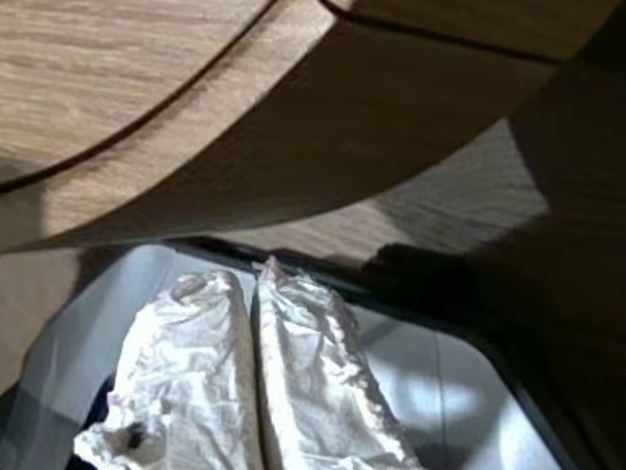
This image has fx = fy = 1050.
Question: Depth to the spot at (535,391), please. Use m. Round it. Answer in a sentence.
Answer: The spot at (535,391) lies at roughly 0.61 m from the camera.

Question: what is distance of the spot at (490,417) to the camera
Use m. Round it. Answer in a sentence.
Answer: The spot at (490,417) appears at a camera distance of 0.60 m.

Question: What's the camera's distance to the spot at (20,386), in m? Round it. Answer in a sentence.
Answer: Along the camera's viewing axis, the spot at (20,386) is 0.76 m out.

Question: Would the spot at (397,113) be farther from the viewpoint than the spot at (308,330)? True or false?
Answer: True.

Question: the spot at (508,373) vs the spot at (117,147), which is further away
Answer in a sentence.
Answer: Between the spot at (508,373) and the spot at (117,147), the one lying at greater depth is the spot at (508,373).

